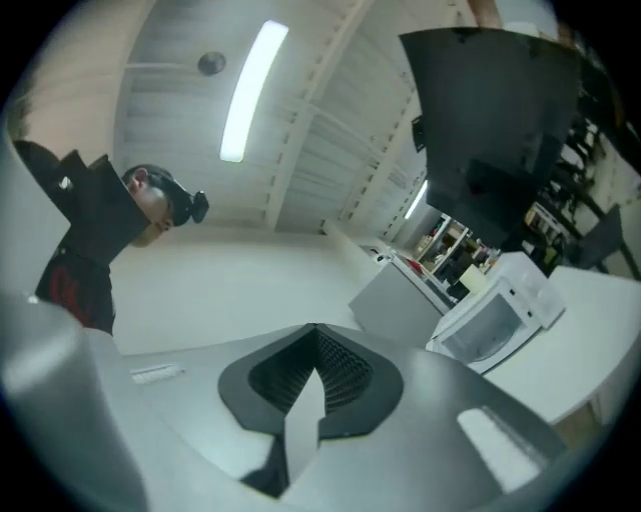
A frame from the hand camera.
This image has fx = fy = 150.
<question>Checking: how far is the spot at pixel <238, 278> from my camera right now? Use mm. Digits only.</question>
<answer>1125</answer>
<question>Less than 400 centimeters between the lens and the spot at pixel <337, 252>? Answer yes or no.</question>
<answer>yes</answer>
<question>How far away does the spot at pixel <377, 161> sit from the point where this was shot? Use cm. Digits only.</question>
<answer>213</answer>
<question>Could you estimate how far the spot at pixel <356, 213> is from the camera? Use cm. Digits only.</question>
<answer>263</answer>
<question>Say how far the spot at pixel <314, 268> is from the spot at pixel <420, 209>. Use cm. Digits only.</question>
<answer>321</answer>
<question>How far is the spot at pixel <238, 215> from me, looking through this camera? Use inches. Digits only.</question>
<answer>67</answer>
